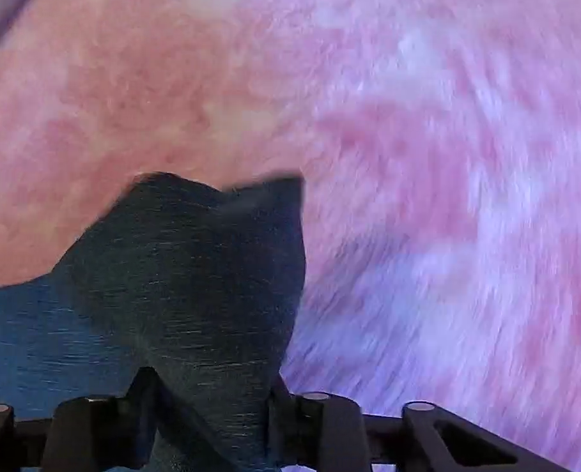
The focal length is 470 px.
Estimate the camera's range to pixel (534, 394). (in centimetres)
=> 16.6 centimetres
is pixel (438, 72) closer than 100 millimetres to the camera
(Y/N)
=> N
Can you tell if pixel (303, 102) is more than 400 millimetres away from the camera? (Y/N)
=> N
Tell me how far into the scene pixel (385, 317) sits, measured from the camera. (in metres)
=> 0.204 metres
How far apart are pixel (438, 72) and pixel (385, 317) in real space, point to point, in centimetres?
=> 13.3 centimetres
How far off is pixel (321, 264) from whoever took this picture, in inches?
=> 8.9 inches
